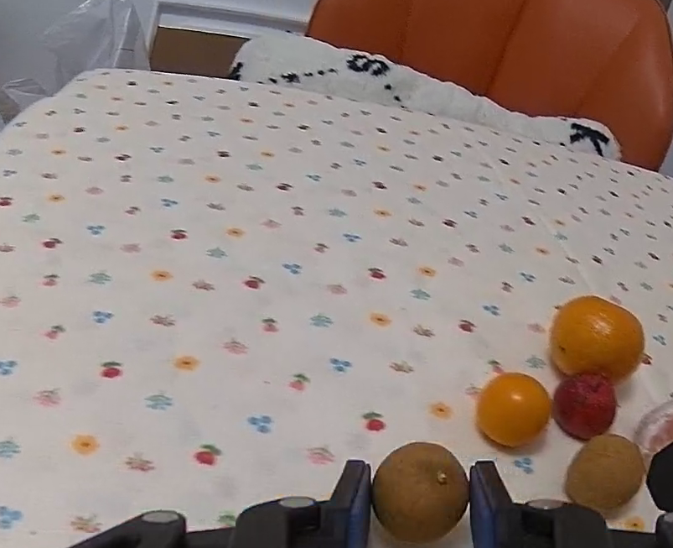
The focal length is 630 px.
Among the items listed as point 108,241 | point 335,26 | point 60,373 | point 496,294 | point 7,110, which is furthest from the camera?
point 7,110

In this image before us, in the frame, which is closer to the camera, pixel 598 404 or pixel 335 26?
pixel 598 404

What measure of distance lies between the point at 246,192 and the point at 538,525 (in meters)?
0.238

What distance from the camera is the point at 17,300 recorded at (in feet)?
0.695

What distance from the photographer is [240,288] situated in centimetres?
24.4

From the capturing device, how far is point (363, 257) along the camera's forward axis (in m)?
0.281

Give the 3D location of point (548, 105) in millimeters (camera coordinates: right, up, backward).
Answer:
(265, 220, -748)

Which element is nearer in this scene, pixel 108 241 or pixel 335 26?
pixel 108 241

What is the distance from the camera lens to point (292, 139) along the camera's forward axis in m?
0.372

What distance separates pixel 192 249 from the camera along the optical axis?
0.259 meters

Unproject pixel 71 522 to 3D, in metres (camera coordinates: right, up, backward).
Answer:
(-0.073, -0.064, -0.147)

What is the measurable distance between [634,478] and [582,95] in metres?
0.653

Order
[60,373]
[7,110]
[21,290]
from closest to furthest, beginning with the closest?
1. [60,373]
2. [21,290]
3. [7,110]

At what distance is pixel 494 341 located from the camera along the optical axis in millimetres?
249

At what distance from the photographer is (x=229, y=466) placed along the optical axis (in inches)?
6.86

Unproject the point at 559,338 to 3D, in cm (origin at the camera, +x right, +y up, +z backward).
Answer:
(8.5, -2.4, -22.7)

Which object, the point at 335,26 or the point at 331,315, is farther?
the point at 335,26

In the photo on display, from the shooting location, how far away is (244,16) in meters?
1.525

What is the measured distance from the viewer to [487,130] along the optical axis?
0.469 meters

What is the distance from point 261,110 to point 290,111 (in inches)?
0.81

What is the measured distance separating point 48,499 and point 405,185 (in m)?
0.259

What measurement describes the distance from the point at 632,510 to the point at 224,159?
0.863 ft

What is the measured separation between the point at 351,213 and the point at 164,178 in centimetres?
9.6
